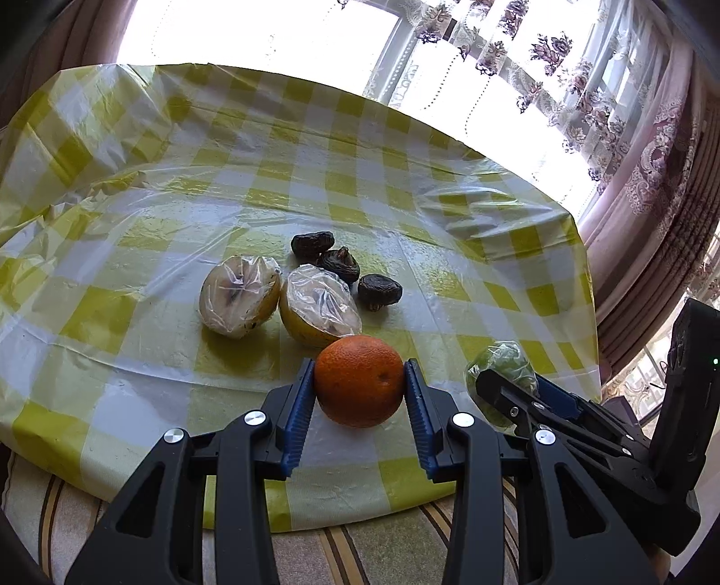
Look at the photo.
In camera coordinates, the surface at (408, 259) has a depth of 35 centimetres.
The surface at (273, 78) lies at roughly 41 centimetres from the camera.
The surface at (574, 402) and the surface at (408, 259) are 25 centimetres apart.
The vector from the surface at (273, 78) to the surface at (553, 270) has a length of 65 centimetres.
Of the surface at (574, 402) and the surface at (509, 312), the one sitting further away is the surface at (509, 312).
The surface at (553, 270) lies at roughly 41 centimetres from the camera.
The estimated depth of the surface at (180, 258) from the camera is 21 centimetres.
